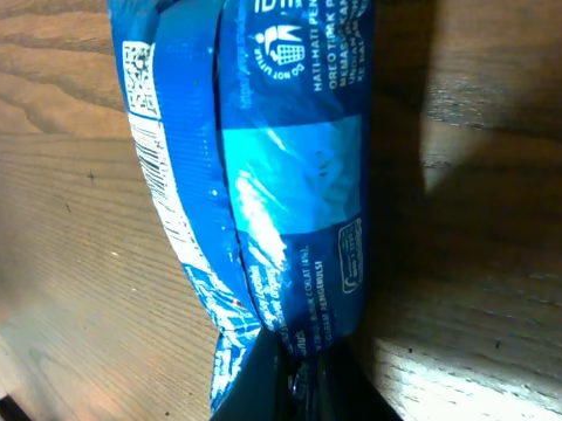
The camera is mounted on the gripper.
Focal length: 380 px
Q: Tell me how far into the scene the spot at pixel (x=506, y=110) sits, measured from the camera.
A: 60 millimeters
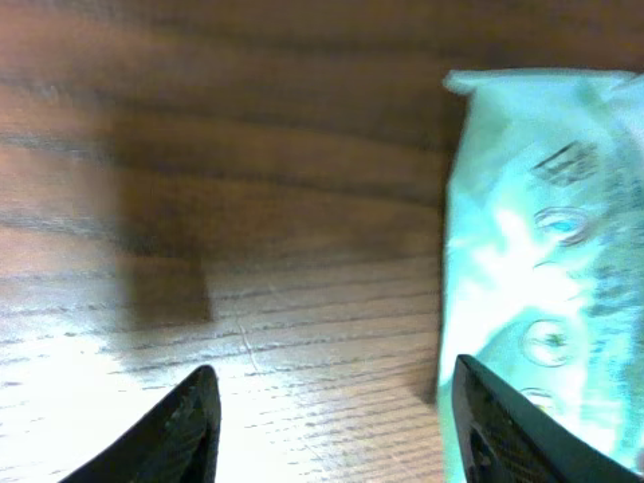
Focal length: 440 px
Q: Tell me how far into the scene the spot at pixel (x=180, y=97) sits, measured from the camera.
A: 101 millimeters
